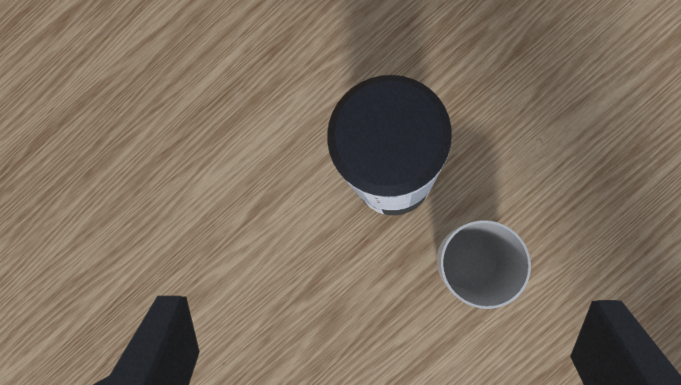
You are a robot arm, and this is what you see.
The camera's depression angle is 80 deg.
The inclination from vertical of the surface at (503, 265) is 4 deg.
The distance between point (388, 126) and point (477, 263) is 0.15 m.
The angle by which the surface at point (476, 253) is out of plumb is 90 deg.
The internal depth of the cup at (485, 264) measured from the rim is 0.07 m.
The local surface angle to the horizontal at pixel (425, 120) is 0 deg.
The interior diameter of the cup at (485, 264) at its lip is 0.04 m.
